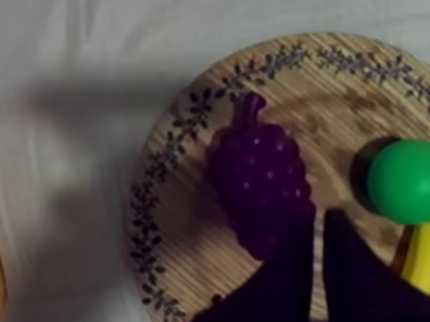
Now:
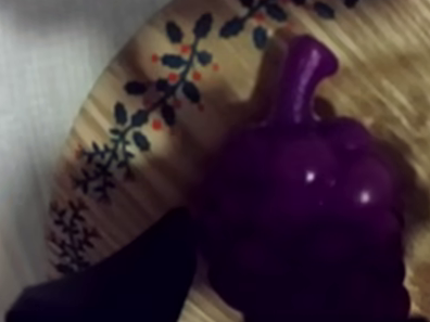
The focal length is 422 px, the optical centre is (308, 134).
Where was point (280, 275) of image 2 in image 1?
[249, 182]
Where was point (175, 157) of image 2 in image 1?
[198, 156]
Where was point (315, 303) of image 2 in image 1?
[265, 193]
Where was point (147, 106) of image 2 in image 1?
[183, 132]
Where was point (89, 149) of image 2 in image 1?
[154, 154]
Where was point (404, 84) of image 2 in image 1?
[303, 112]
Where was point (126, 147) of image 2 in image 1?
[173, 152]
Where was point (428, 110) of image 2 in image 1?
[317, 124]
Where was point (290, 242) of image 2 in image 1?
[251, 166]
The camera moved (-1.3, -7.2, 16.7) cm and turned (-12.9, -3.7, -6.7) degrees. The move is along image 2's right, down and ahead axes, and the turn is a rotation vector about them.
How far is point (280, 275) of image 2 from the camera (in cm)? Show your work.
Same point in image 1: (249, 182)
Lens distortion: too large to triangulate
Estimated depth: about 10.9 cm
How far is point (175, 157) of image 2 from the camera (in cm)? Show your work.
Same point in image 1: (198, 156)
Lens distortion: too large to triangulate
Estimated depth: about 14.8 cm
